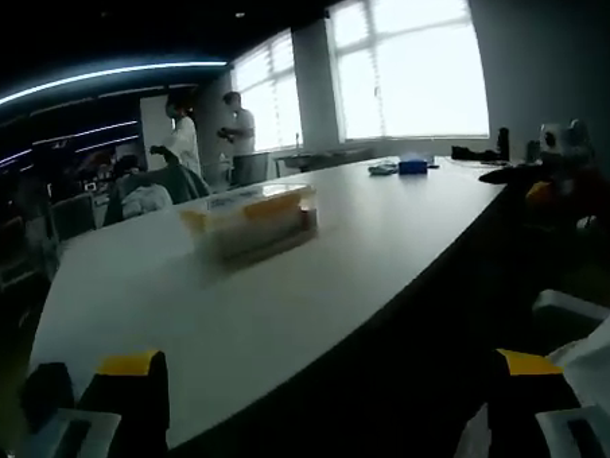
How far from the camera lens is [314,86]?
134.63 inches

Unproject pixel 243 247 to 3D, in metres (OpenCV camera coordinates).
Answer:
(-0.107, 0.031, 0.487)

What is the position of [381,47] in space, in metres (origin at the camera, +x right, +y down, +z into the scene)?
(0.789, -1.976, 2.577)

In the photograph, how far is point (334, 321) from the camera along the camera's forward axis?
27.7cm

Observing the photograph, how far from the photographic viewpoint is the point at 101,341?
26.9 centimetres

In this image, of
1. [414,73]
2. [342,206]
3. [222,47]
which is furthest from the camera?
[222,47]

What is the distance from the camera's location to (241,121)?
343.5cm

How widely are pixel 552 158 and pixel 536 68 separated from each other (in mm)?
2192

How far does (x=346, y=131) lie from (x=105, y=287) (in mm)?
3292

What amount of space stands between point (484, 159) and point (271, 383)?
1844 millimetres

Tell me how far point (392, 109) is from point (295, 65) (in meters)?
1.72

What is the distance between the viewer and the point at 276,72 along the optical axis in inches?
155.69

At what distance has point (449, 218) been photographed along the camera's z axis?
520 millimetres

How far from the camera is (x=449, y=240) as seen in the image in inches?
16.44

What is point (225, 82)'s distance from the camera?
5182 mm

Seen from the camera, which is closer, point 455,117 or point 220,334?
point 220,334

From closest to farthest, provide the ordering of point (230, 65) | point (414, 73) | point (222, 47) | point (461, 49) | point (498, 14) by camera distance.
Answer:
point (498, 14) < point (461, 49) < point (414, 73) < point (222, 47) < point (230, 65)

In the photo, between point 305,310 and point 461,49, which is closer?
point 305,310

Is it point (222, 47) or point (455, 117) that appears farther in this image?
point (222, 47)

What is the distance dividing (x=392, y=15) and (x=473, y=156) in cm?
197.5

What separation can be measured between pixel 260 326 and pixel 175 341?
0.319ft

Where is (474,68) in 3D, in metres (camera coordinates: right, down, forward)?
(1.481, -1.451, 1.922)

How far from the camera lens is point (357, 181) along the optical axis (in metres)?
1.12
